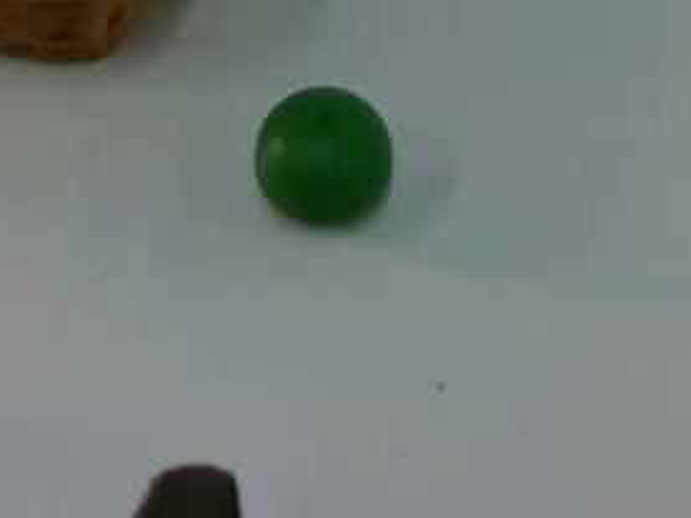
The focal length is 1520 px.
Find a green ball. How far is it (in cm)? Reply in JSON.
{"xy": [321, 161], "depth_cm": 45.5}
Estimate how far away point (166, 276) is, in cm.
47.1
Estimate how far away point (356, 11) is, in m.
0.542
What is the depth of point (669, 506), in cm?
41.1
